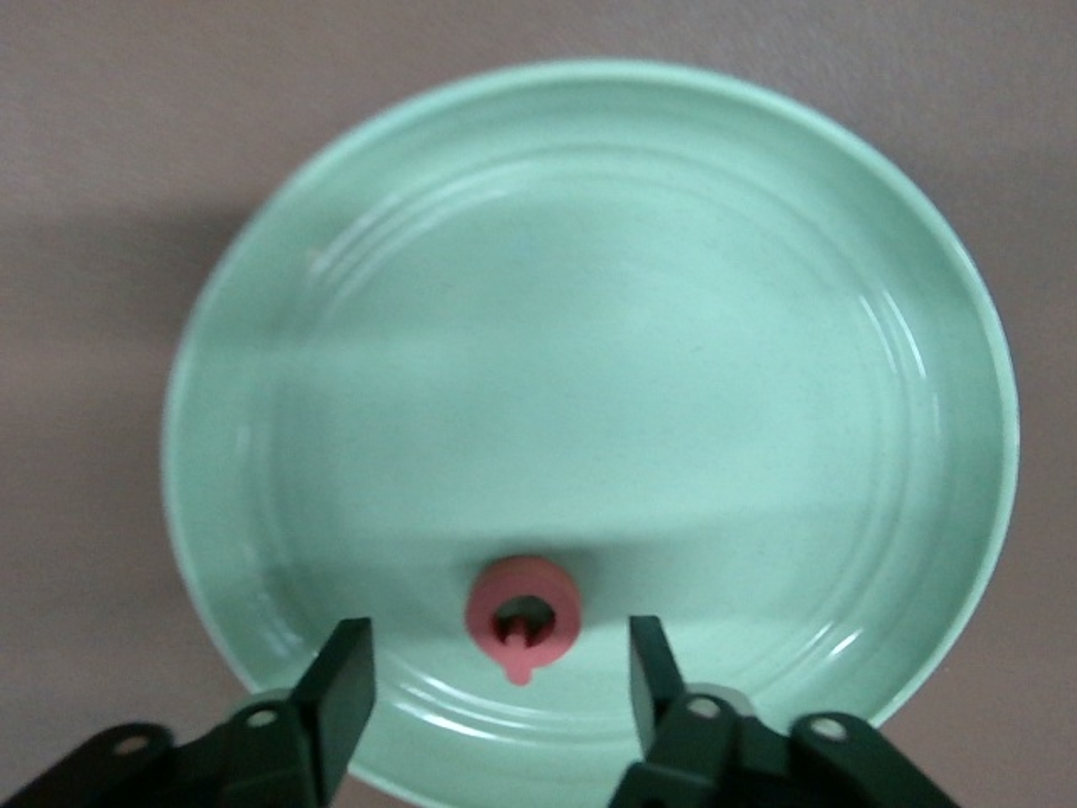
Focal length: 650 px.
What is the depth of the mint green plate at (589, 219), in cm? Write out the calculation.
True size ≈ 18.9 cm
Edge pixels: (173, 549), (995, 308)
Size in pixels = √((995 - 173)² + (549 - 308)²) = 857 px
Distance from the camera = focal length · true size / size in pixels = 650 · 18.9 / 857 = 14.3 cm
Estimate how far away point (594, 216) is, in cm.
15.0
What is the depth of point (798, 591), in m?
0.18
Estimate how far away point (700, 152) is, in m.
0.14
